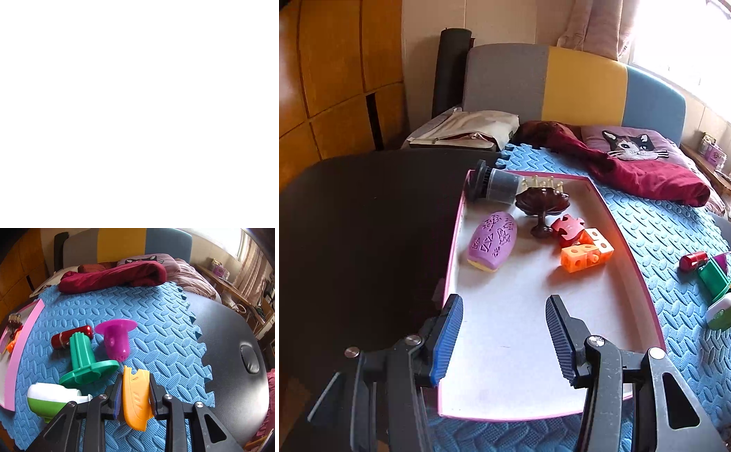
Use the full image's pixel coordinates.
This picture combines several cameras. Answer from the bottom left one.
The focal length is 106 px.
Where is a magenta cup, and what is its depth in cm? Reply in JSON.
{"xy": [117, 340], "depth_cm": 12.2}
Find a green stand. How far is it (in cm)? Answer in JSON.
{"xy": [86, 362], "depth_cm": 10.2}
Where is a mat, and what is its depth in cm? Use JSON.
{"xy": [154, 331], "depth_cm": 17.5}
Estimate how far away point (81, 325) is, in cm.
17.5
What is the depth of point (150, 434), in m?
0.095
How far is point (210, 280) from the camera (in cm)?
56.9
